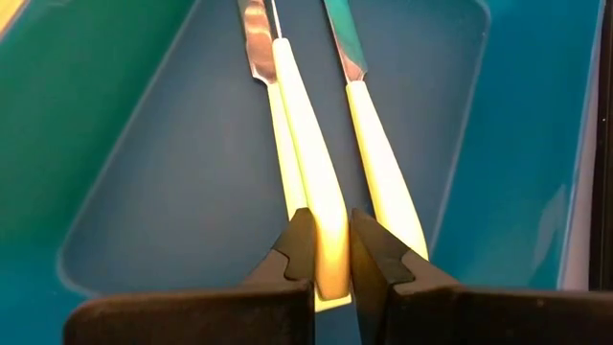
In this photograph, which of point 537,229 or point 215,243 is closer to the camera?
point 537,229

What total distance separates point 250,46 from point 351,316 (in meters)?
0.15

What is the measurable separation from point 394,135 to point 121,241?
5.72 inches

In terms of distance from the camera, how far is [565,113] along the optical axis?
0.371 ft

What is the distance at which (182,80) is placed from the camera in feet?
0.54

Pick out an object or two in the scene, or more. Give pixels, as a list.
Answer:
- yellow-handled utensil [308,182]

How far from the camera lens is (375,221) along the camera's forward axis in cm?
9.1

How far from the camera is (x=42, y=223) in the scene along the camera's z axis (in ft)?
0.42

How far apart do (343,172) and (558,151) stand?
87 millimetres

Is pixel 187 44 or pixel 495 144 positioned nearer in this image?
pixel 495 144

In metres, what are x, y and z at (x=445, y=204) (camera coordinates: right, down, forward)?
(0.073, 0.017, 0.161)

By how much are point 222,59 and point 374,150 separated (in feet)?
0.31

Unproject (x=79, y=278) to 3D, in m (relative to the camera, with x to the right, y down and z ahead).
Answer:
(-0.103, 0.048, 0.141)

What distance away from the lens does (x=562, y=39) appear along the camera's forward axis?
128 mm

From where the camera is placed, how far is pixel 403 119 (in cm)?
16.9

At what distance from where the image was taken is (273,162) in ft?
0.52

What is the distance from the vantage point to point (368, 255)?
2.94 inches

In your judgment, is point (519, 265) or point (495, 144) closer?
point (519, 265)
